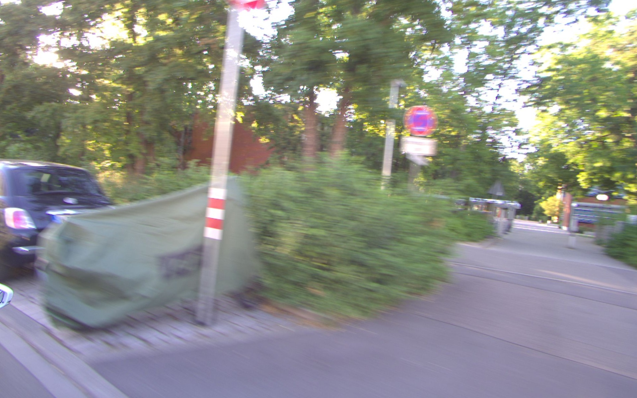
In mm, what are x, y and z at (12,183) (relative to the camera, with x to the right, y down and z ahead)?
(-3786, -289, 4031)

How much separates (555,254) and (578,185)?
26.0 m

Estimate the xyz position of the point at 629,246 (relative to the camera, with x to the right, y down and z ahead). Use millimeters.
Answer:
(12839, 1546, 13594)

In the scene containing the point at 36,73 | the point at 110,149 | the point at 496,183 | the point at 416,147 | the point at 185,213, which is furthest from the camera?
the point at 496,183

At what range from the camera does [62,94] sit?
12.2 metres

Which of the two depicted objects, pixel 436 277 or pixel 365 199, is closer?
pixel 365 199

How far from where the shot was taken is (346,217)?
15.4ft

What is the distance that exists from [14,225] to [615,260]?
755 inches

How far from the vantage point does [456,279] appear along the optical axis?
22.8 feet

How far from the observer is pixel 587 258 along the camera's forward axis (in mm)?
13538

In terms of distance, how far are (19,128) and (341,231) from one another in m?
17.0

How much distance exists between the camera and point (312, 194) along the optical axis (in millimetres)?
5128

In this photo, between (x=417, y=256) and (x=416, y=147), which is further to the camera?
(x=416, y=147)

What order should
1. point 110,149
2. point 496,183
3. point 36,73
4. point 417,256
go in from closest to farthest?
point 417,256, point 110,149, point 36,73, point 496,183

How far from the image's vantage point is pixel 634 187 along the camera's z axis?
86.5 feet

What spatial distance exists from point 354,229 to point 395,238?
1101 millimetres

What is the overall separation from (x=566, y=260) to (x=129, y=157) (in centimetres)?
1544

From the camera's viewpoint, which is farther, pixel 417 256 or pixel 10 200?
pixel 417 256

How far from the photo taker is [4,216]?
12.8ft

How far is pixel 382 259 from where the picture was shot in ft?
14.0

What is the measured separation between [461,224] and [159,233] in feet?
43.7

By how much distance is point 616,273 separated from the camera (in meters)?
9.43

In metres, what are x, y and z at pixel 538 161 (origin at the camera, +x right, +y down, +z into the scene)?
(23.05, -4.76, 34.47)
